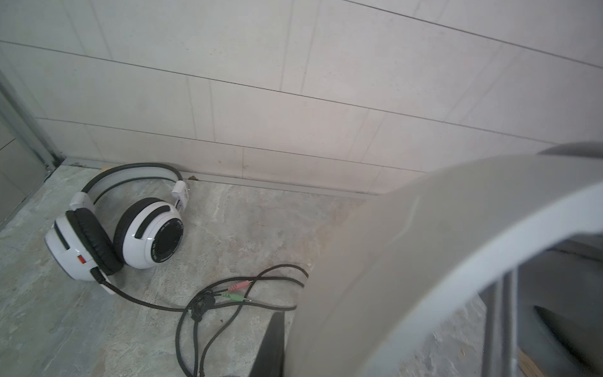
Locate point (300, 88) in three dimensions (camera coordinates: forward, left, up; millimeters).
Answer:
(392, 4, 165)

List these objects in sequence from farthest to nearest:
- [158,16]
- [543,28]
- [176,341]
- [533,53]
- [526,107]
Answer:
[526,107] → [533,53] → [543,28] → [158,16] → [176,341]

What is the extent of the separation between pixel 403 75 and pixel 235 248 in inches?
16.31

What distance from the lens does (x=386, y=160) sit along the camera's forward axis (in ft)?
1.715

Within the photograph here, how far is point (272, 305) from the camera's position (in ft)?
1.123

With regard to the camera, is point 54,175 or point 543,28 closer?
point 543,28

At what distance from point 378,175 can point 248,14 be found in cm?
41.3

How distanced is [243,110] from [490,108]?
1.570 ft

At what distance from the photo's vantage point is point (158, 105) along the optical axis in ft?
1.285

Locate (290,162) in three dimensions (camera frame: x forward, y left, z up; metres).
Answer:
(0.508, 0.029, 0.054)

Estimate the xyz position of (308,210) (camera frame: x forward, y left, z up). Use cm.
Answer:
(48.2, -1.3, -4.9)

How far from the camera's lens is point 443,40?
35.6cm

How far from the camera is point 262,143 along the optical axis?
465mm

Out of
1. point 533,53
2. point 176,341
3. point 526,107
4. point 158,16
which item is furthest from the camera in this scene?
point 526,107

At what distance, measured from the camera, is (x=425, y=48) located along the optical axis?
36.2 cm

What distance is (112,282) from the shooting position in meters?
0.308

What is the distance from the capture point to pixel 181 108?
39.9 centimetres

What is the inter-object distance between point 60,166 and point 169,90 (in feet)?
1.047

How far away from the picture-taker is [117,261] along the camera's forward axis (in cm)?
28.0

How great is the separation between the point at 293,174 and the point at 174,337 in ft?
1.223

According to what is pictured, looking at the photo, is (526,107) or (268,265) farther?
(526,107)

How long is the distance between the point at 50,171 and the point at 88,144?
0.327 feet
